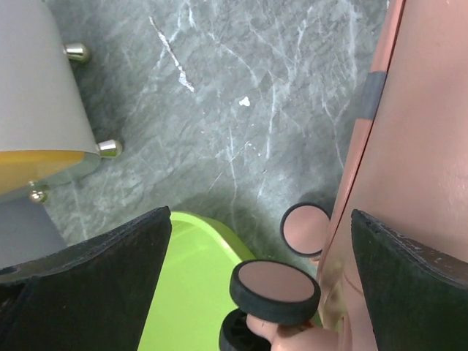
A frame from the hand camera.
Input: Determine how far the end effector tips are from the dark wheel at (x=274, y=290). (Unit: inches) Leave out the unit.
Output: 2.1
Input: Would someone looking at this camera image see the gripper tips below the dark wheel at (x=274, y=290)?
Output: no
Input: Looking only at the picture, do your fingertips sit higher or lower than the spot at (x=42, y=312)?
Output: higher
